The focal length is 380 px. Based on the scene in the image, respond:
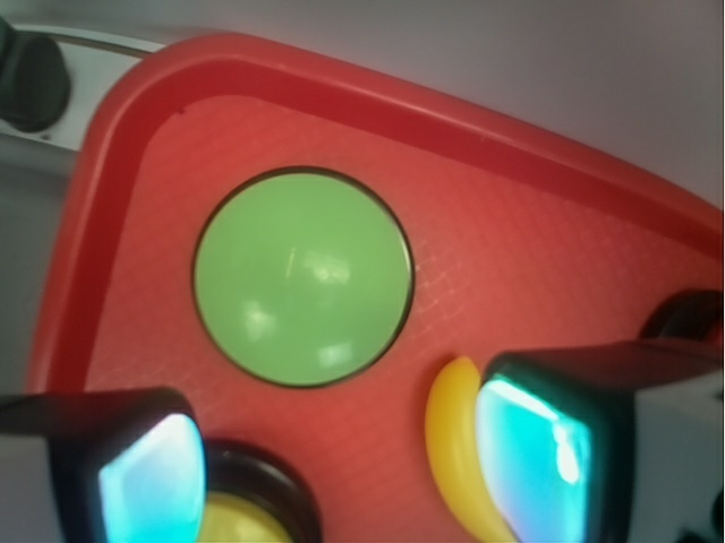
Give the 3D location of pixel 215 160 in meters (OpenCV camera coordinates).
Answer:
(-0.052, -0.047, 0.150)

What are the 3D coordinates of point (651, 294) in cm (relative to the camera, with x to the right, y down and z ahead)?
(14.5, 0.8, 16.6)

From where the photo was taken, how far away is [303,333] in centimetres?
12.0

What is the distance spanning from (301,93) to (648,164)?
0.15 meters

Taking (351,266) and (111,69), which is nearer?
(351,266)

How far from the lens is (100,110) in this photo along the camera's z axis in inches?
5.15

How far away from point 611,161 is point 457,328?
3.80 inches

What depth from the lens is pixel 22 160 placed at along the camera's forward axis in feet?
0.49

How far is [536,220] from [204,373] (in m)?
0.15

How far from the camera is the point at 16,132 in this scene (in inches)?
5.93

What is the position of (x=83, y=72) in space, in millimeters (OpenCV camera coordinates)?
(-114, -90, 152)

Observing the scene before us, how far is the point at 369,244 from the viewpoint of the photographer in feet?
0.40

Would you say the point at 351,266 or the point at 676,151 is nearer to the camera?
the point at 351,266

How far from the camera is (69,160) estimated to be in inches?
5.94

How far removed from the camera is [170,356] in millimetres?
149

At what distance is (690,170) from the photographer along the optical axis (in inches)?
5.78

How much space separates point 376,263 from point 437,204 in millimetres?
52

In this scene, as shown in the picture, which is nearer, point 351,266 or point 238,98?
point 351,266

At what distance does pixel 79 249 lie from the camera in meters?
0.13

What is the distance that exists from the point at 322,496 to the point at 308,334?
0.266 ft

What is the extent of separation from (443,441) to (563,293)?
0.276 ft
